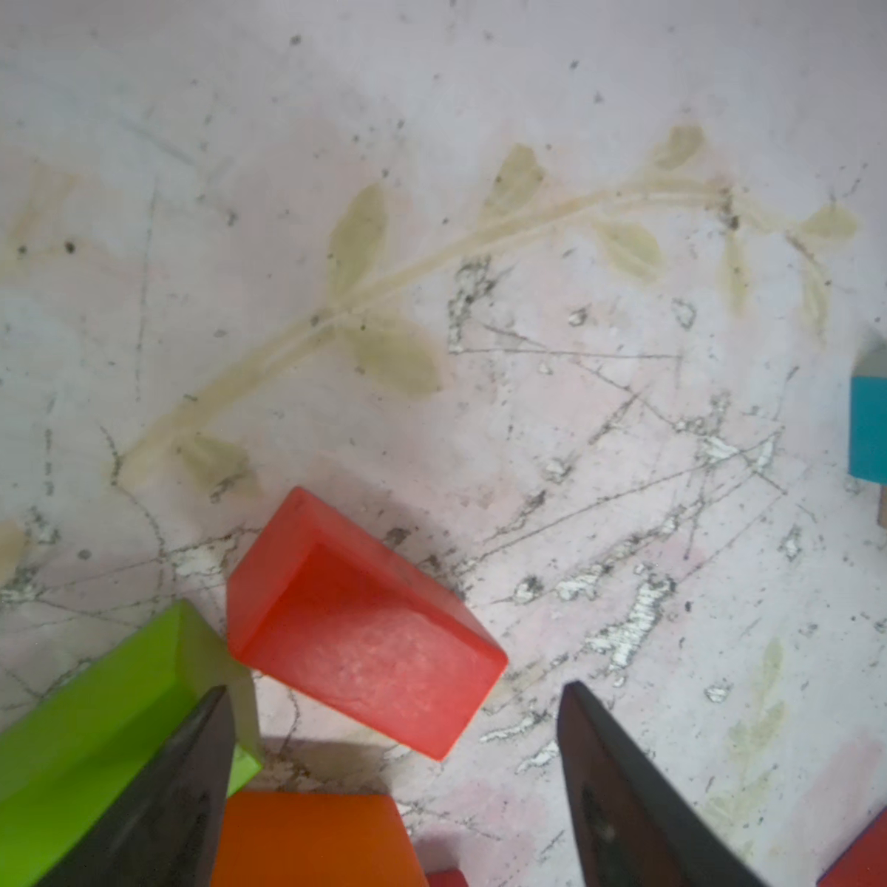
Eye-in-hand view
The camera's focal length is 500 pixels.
Query: Should the TCP slide left or right to align with the green block at [68, 762]?
Result: left
Query: In a straight line, how far is the red block at [358, 646] from the fingertips in centimeters?
Result: 1.6
